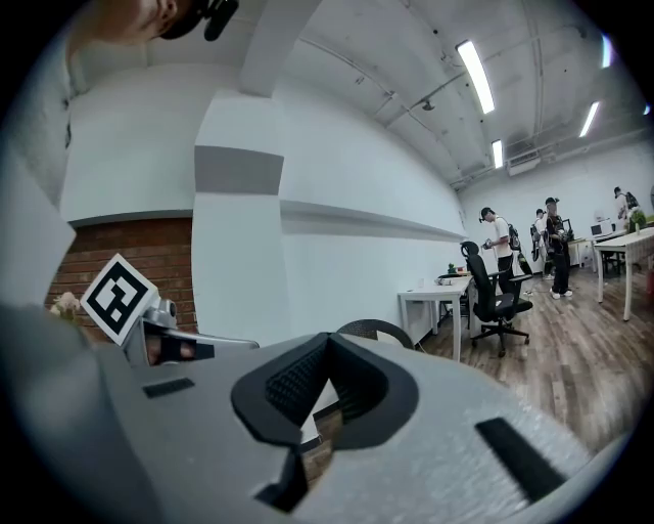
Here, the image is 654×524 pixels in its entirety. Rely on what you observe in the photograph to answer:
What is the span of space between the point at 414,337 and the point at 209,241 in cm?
204.8

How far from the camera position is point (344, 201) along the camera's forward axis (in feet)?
3.65

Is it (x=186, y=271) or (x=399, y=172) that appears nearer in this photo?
(x=186, y=271)

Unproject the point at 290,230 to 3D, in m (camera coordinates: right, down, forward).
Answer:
(-0.246, -0.196, 1.015)

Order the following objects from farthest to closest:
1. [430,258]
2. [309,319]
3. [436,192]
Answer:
[436,192] > [430,258] > [309,319]

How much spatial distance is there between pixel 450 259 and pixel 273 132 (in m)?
3.53

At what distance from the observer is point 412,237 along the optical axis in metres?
1.89

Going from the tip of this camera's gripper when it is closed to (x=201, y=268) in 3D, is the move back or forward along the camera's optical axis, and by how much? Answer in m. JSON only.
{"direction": "forward", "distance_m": 0.463}

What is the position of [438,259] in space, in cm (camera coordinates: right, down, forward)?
(190.2, -1.0, 231.1)

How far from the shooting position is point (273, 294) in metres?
0.72

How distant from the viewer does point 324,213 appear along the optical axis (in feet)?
3.74

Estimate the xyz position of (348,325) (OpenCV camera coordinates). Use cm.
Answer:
(15.8, 48.2, 107.4)

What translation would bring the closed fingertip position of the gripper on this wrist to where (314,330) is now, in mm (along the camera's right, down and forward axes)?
(-80, 409, 862)

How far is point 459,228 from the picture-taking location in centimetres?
314.0

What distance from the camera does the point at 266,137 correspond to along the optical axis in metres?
0.65

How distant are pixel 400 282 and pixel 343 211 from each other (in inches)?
38.74

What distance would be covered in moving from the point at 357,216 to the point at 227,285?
1084 millimetres

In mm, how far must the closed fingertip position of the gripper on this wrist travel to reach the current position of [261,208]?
801

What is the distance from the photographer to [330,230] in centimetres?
119.0

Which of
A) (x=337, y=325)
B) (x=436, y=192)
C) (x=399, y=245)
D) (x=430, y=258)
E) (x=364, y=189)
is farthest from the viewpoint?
(x=436, y=192)

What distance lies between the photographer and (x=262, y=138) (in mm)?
638

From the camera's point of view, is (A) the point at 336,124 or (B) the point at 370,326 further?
(A) the point at 336,124

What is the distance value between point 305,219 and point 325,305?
2.057 feet

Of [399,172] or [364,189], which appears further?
[399,172]

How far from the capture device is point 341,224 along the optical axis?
1.27 m

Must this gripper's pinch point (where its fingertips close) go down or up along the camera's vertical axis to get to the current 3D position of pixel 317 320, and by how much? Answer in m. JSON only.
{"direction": "down", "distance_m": 0.354}

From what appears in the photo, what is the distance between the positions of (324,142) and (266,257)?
1.12 m
